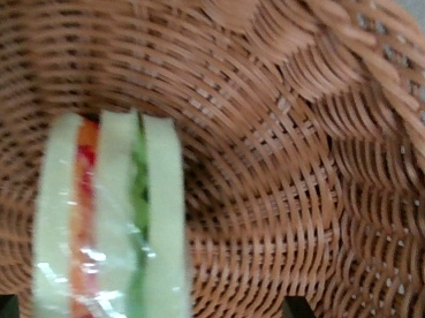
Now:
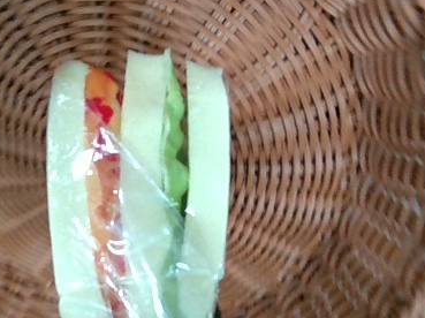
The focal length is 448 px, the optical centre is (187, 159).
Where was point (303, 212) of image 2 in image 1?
[287, 287]
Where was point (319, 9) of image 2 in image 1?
[295, 94]
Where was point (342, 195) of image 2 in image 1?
[326, 268]
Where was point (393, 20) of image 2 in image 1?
[369, 115]
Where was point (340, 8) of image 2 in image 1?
[316, 96]
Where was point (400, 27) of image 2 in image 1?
[376, 122]
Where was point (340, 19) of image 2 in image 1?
[316, 104]
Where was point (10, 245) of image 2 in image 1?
out of view
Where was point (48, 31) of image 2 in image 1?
[22, 116]
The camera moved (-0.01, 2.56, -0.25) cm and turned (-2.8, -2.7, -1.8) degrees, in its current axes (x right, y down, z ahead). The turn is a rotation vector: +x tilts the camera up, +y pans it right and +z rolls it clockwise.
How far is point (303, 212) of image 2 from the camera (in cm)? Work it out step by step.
In image 1: (287, 287)
Lens distortion: small
Corrected for the turn = (287, 287) rotated by (2.8, 2.7, 1.8) degrees = (304, 268)
Parallax in y = 268 - 212 = 56 px
Pixels from centre = 268 - 159 = 109 px
Depth = (focal length * move down - pixels from centre * move ahead) / parallax = (448 * 2.56 - 109 * (-0.25)) / 56 = (1146.88 - (-27.25)) / 56 = 1174.13 / 56 = 21.0 cm
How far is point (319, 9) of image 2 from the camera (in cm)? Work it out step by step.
In image 1: (295, 94)
Lens distortion: small
Corrected for the turn = (295, 94) rotated by (2.8, 2.7, 1.8) degrees = (321, 74)
Parallax in y = 74 - 9 = 65 px
Pixels from centre = 74 - 159 = -85 px
Depth = (focal length * move down - pixels from centre * move ahead) / parallax = (448 * 2.56 - (-85) * (-0.25)) / 65 = (1146.88 - 21.25) / 65 = 1125.63 / 65 = 17.3 cm
